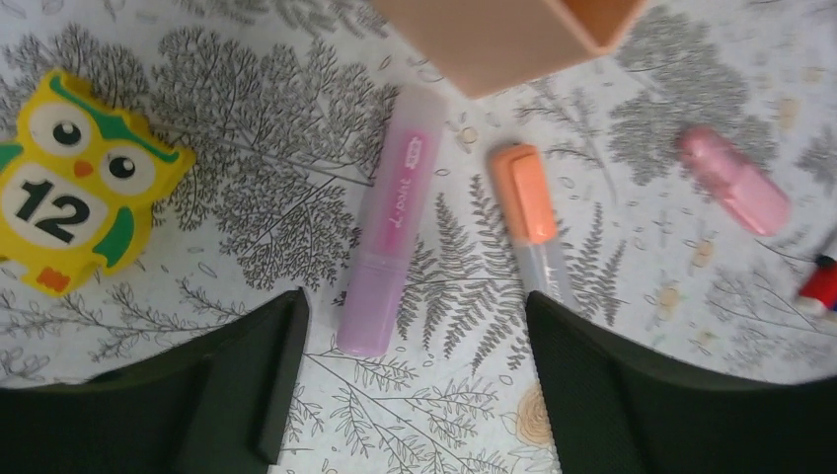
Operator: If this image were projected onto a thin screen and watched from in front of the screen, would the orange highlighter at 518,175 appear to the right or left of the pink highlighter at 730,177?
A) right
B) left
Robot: B)
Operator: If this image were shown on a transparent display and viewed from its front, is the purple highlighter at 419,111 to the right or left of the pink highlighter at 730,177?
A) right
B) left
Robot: B)
